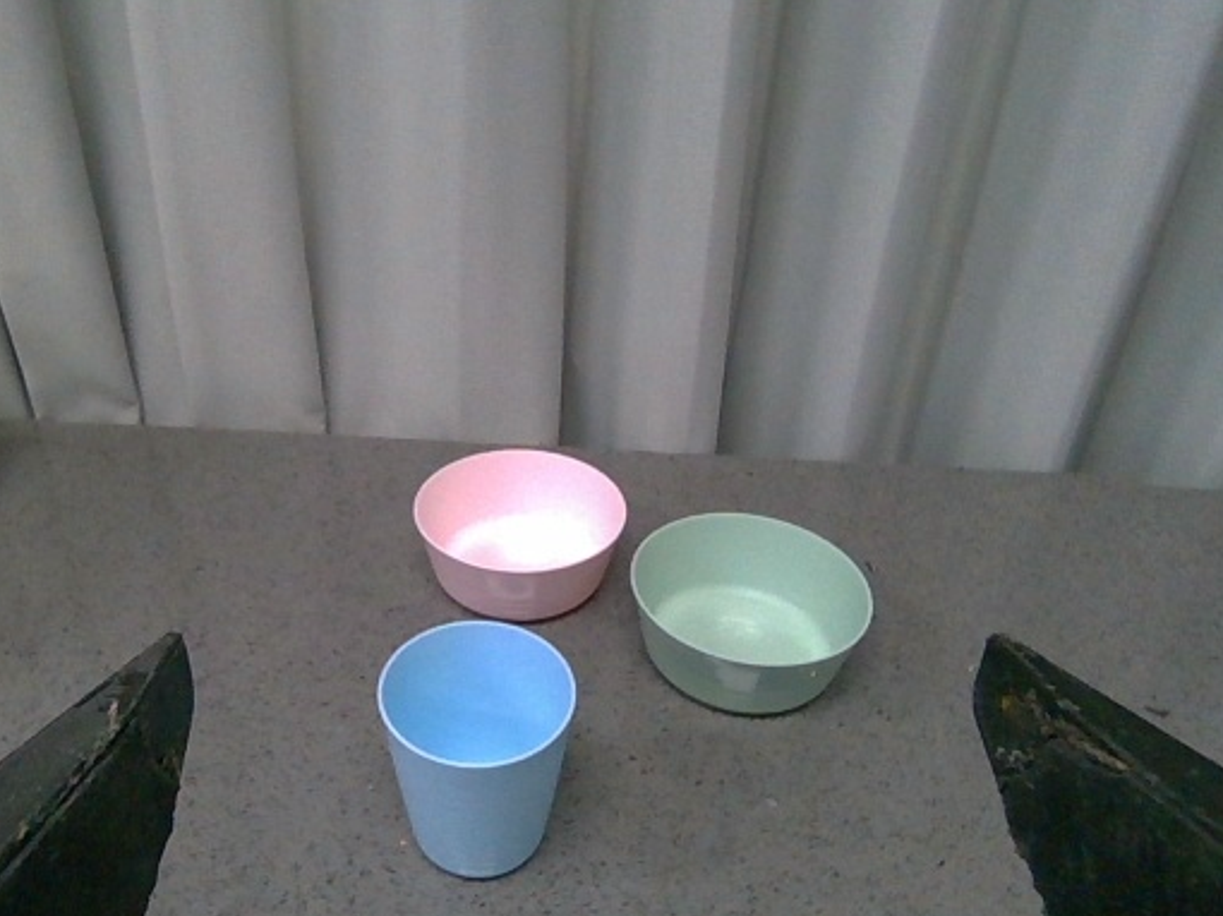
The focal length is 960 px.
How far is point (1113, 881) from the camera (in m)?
0.08
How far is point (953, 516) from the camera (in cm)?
61.0
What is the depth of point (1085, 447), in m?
0.68
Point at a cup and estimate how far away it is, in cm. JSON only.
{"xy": [476, 696], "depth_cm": 41.3}
